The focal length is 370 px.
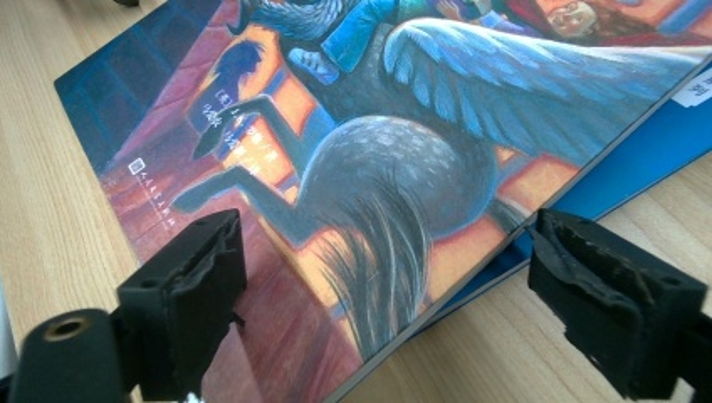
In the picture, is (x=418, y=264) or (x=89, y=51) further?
(x=89, y=51)

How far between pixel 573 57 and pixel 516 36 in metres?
0.018

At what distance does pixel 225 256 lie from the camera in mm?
76

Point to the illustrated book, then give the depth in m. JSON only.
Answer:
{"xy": [353, 168], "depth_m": 0.107}

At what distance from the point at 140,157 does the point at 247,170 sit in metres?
0.041

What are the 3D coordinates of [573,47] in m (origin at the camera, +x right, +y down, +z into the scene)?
(0.063, -0.044, 0.104)

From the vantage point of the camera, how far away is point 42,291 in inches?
6.65

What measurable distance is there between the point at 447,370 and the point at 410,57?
0.107 meters

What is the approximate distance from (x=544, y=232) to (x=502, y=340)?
0.201ft

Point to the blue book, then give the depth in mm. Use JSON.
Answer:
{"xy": [638, 158], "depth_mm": 108}

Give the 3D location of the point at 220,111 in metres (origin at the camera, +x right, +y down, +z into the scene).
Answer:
(-0.046, -0.031, 0.125)

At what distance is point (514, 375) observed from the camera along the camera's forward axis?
4.88 inches

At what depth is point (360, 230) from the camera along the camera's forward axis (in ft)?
0.328

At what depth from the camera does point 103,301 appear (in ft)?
0.530

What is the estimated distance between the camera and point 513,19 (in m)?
0.114

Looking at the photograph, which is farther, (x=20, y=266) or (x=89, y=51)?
(x=89, y=51)

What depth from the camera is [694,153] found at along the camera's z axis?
10.6 centimetres

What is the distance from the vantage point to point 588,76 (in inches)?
3.94

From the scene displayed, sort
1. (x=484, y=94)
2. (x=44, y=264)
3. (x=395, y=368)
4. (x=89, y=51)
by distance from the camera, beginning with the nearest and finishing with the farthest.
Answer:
1. (x=484, y=94)
2. (x=395, y=368)
3. (x=44, y=264)
4. (x=89, y=51)
